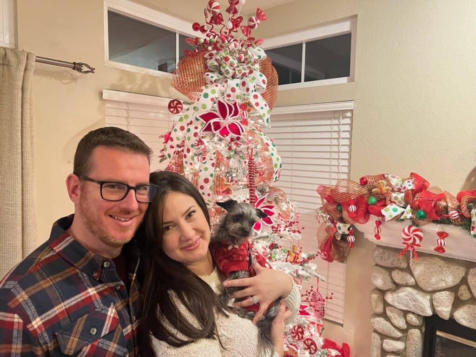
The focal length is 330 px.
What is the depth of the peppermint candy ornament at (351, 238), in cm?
251.4
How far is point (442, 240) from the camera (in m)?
2.062
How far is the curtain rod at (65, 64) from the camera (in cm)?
198.6
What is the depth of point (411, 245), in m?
2.137
